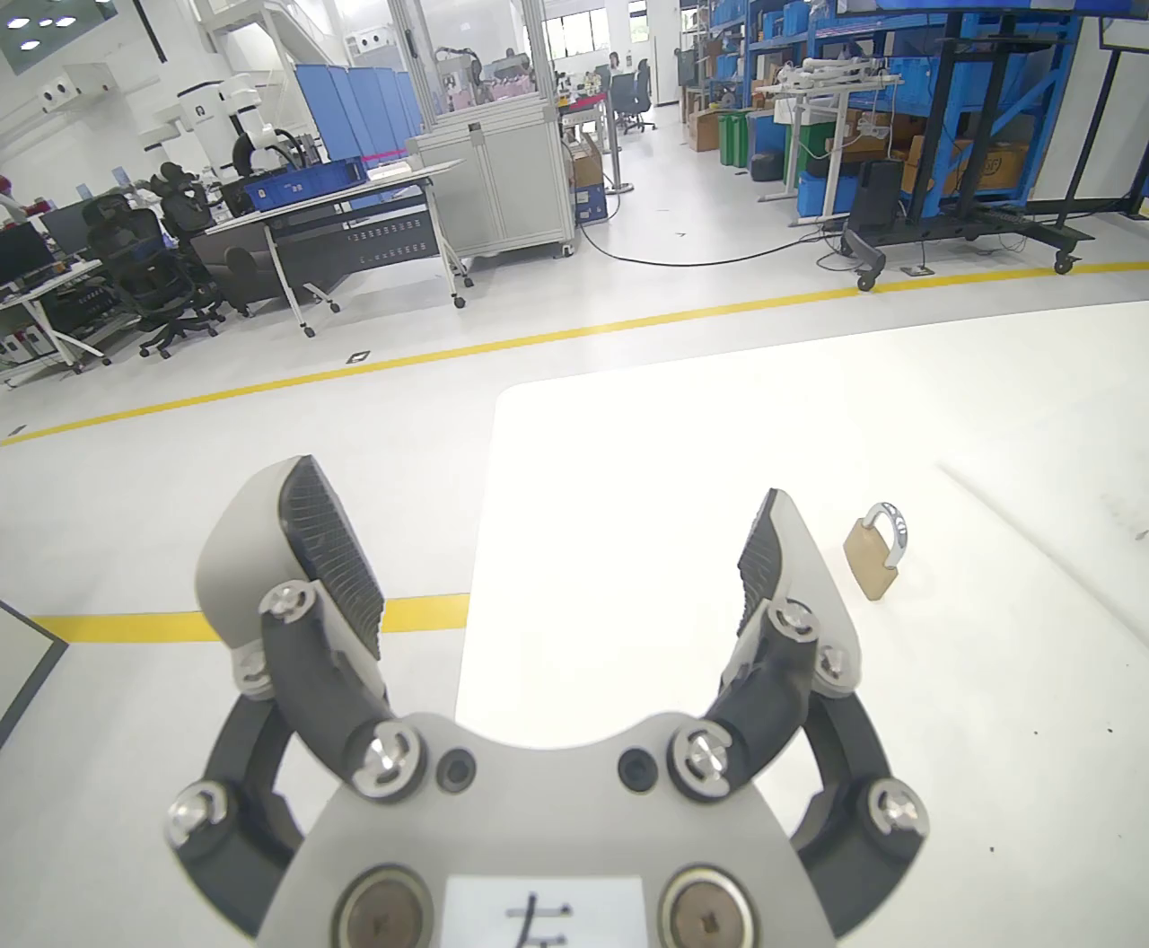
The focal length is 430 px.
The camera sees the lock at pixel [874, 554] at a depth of 27.3 centimetres.
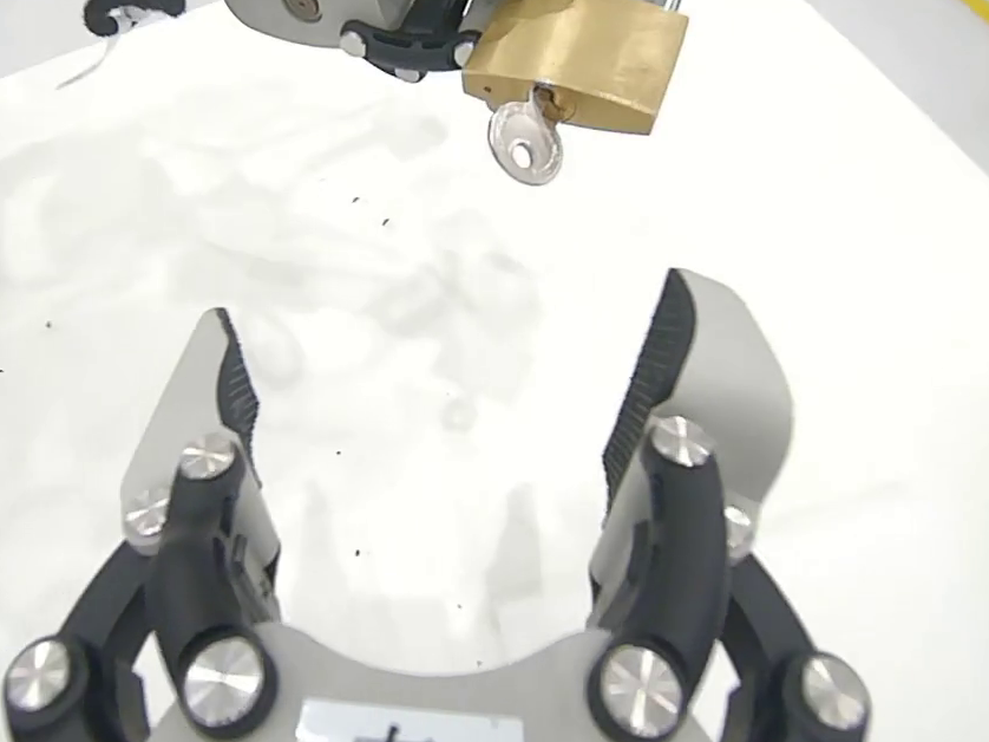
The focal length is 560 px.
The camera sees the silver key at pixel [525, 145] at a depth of 13.2 centimetres.
